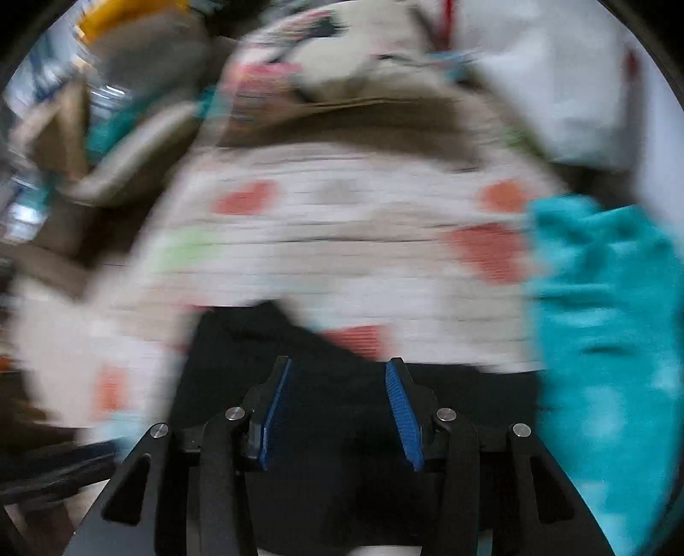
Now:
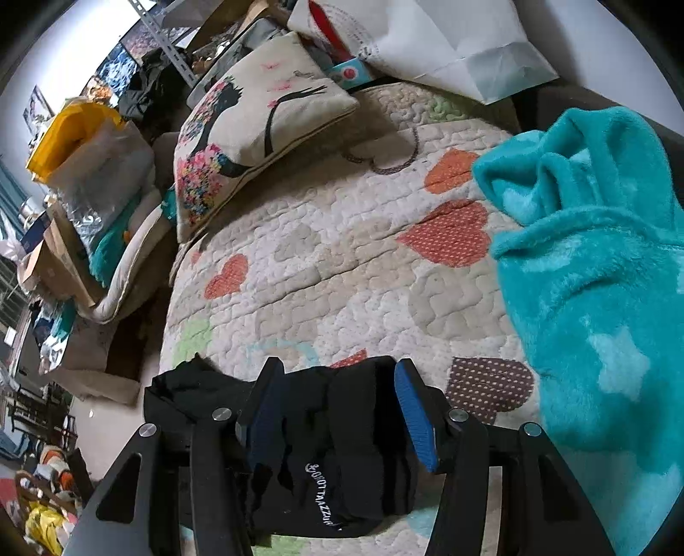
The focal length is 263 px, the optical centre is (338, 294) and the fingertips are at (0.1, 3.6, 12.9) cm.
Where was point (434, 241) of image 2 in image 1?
[475, 251]
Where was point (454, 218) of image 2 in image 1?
[499, 238]
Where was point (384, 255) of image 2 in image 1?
[424, 242]
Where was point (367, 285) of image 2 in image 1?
[402, 263]
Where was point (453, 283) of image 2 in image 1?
[485, 295]
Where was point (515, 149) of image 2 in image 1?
[570, 209]
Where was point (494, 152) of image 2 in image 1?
[552, 203]
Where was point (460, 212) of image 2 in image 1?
[505, 236]
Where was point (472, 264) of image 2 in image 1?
[506, 286]
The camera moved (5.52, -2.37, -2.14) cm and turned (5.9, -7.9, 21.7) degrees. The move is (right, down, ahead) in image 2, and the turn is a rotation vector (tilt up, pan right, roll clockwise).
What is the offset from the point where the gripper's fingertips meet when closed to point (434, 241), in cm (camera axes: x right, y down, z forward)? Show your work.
Same point in image 1: (475, 251)
Lens distortion: too large to triangulate
Depth: about 25.2 cm
Right of the camera: about 9.7 cm
Down from the camera: about -5.4 cm
Offset = (right, down, depth) - fingertips = (9.7, -5.4, 25.2) - (0.1, 3.6, 12.9) = (9.6, -9.0, 12.3) cm
Between the fingers? no
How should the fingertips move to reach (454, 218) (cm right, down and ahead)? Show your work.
Same point in image 1: (499, 238)
Lens distortion: too large to triangulate
Depth: about 25.2 cm
Right of the camera: about 12.3 cm
Down from the camera: about -8.1 cm
Offset = (right, down, depth) - fingertips = (12.3, -8.1, 25.2) - (0.1, 3.6, 12.9) = (12.2, -11.7, 12.3) cm
Between the fingers? no
